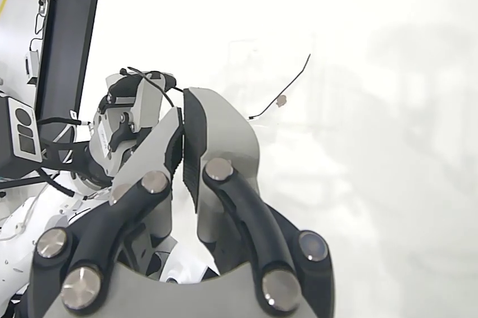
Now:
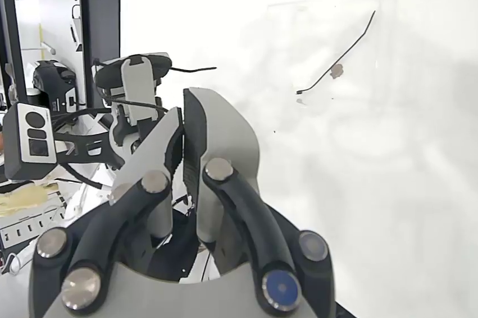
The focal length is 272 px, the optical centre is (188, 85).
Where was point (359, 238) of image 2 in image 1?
hidden
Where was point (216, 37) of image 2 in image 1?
[181, 70]
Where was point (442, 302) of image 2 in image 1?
[372, 310]
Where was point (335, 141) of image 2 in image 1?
[279, 162]
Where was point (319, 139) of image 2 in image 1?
[266, 161]
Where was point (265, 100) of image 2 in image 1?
hidden
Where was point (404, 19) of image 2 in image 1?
[331, 61]
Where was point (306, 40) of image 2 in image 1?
[258, 75]
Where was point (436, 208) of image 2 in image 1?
[360, 218]
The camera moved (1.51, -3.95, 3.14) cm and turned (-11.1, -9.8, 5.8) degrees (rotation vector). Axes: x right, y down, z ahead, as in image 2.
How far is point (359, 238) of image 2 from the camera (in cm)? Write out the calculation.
In image 1: hidden, so can't triangulate
Estimated depth ≈ 25.5 cm
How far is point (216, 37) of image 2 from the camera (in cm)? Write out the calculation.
In image 1: (181, 70)
Lens distortion: small
Corrected for the turn = (181, 70) rotated by (11.1, 9.8, -5.8) degrees = (224, 14)
Parallax in y = 14 − 37 = -23 px
Pixels from centre = 14 − 85 = -71 px
Depth = (focal length × move down − pixels from centre × move ahead) / parallax = (272 × (-3.95) − (-71) × 3.14) / (-23) = (-1074.4 − (-222.94)) / (-23) = -851.46 / (-23) = 37.0 cm
